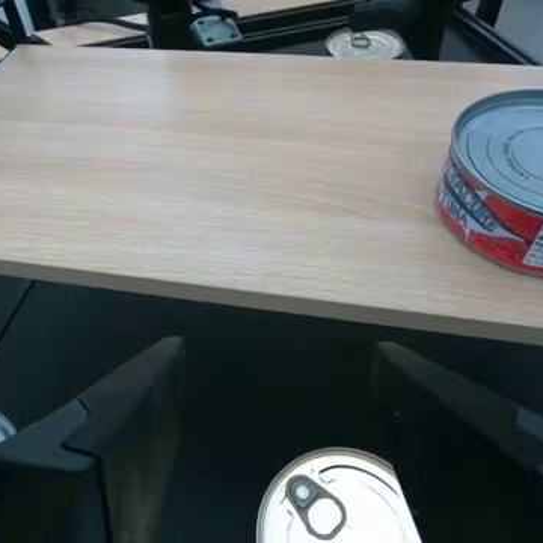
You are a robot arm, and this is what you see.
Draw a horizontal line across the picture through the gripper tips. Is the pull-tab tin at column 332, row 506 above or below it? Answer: Below
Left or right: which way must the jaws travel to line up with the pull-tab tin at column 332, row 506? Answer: Right
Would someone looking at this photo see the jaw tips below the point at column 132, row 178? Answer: Yes
